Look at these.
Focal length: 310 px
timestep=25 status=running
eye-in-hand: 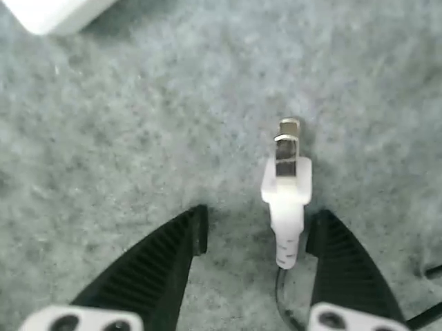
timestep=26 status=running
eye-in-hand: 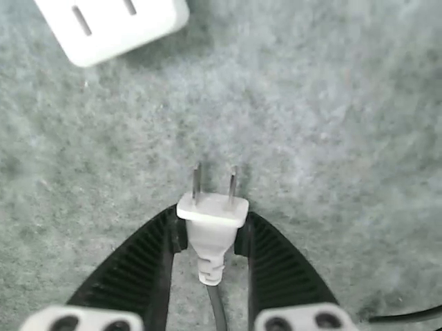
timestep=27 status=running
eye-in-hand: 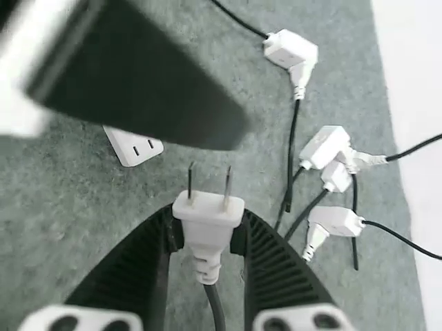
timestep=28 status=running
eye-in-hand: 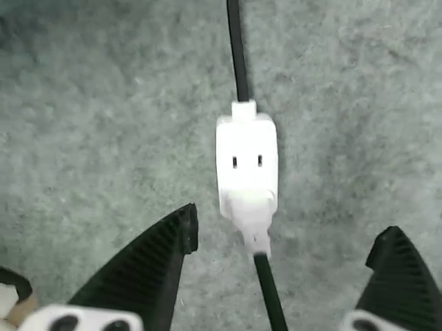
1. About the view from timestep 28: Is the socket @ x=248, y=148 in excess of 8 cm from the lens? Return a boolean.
True
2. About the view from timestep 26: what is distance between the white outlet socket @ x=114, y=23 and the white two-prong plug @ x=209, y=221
roughly 6.7 cm
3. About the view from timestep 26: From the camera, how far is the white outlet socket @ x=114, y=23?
Somewhere near 7.4 cm.
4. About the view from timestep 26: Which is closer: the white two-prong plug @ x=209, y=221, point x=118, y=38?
It looks like point x=118, y=38 is nearer.
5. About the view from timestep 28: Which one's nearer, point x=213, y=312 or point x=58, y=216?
Point x=58, y=216 is nearer.
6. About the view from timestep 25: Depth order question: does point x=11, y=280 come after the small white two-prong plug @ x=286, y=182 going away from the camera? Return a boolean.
True
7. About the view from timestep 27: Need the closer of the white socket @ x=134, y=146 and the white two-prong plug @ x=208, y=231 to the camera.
The nearer one is the white two-prong plug.
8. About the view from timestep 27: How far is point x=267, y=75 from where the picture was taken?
Looks like 31.9 cm.
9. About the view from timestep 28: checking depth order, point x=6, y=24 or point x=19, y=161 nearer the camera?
Point x=6, y=24.
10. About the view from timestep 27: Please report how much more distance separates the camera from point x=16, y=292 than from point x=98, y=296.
My estimate is 12.2 cm.
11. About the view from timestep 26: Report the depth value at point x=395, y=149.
Roughly 10.4 cm.
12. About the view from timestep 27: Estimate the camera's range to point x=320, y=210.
Depth: 33.9 cm.
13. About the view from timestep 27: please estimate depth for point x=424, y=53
It's 39.2 cm away.
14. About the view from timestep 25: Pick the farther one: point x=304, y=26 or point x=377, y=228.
I think point x=377, y=228.
